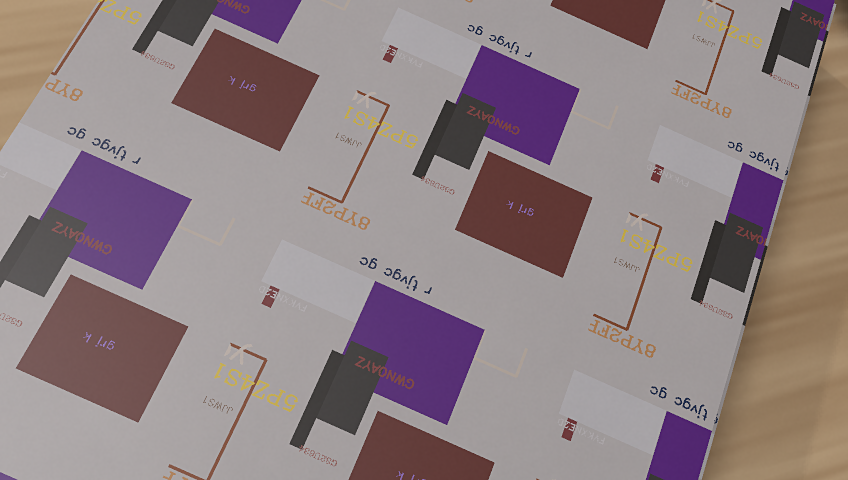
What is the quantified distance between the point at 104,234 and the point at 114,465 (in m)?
0.048

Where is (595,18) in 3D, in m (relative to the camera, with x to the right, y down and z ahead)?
(0.041, -0.053, 0.312)

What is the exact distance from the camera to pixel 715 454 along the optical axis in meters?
0.293

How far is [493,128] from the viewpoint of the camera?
0.962 feet

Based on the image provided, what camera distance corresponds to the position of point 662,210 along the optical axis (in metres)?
0.293

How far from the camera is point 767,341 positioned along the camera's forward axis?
0.309 m

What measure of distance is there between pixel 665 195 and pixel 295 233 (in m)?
0.084

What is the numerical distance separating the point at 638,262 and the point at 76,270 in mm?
118

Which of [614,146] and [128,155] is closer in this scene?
[128,155]

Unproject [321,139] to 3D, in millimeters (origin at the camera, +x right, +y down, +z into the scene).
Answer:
(-22, -22, 283)

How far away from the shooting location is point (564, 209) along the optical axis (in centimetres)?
28.8

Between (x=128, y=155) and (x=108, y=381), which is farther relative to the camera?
(x=128, y=155)

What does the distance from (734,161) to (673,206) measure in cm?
2.1

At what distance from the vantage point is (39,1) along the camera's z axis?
308 millimetres

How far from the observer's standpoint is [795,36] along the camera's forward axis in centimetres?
32.3

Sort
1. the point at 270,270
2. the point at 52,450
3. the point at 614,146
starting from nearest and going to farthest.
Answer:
1. the point at 52,450
2. the point at 270,270
3. the point at 614,146

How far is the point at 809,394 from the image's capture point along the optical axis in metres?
0.305

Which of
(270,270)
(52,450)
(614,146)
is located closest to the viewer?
(52,450)

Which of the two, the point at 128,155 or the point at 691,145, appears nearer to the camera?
the point at 128,155

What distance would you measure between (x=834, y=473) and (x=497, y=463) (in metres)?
0.087

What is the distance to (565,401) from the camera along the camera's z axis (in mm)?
268

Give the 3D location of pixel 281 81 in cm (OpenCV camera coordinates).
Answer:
(-3.1, -3.5, 28.7)

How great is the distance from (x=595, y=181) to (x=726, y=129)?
3.7cm
